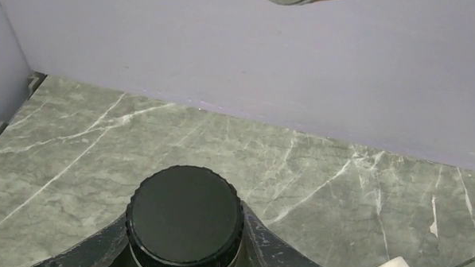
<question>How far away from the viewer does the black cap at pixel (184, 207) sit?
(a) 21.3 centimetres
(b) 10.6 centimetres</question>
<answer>b</answer>
